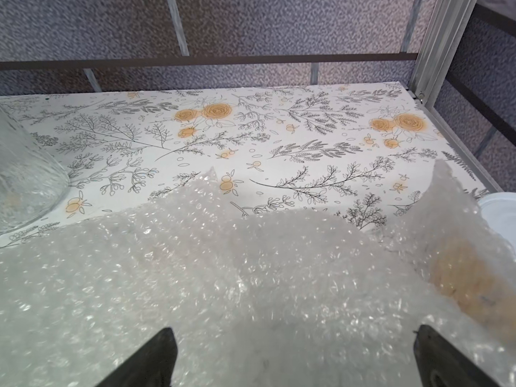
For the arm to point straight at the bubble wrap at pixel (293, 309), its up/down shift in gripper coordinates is 0.05 m down.
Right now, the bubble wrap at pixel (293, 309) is 0.07 m from the gripper tips.
